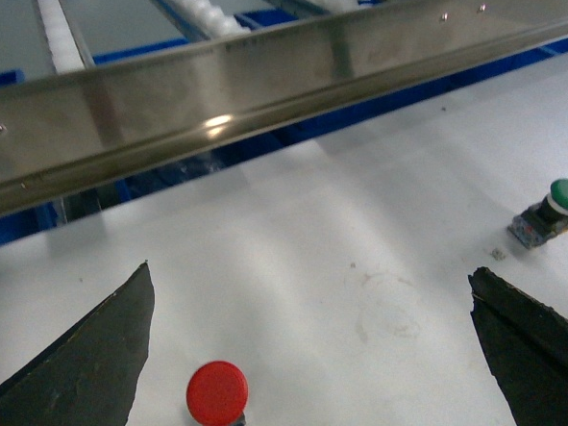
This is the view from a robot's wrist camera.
If I wanted my jaws lined up with the red button at (217, 391), how far would I slide sideways in millimeters? Tell me briefly.

From here, 44 mm to the left.

how far ahead along the gripper direction is the red button at (217, 391)
Use millimeters. Tell me briefly.

About 68 mm along the axis.

Vertical offset of the red button at (217, 391) w.r.t. gripper axis, end-effector frame. Use millimeters. Answer in a sentence.

You need 150 mm down.

